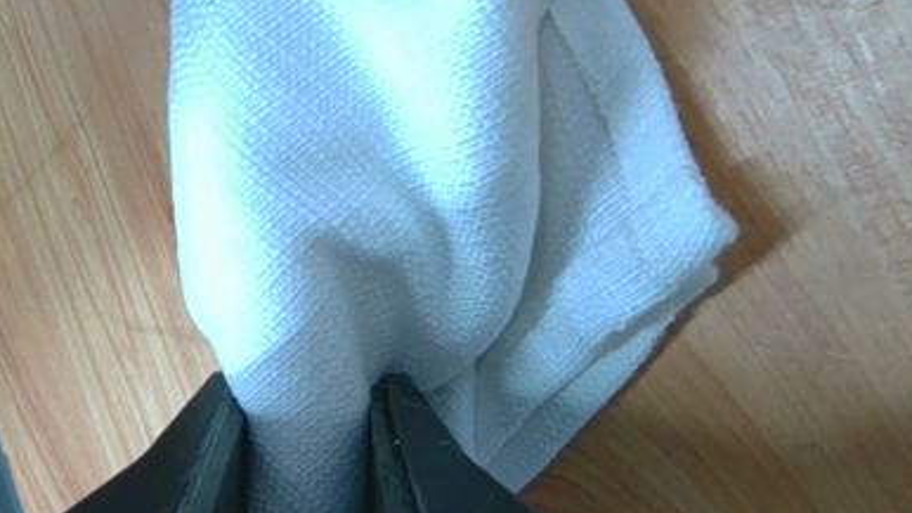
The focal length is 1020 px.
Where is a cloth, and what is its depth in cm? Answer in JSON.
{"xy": [450, 223], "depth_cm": 12.4}
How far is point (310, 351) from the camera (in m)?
0.12
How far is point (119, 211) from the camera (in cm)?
21.6
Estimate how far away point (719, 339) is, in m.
0.12
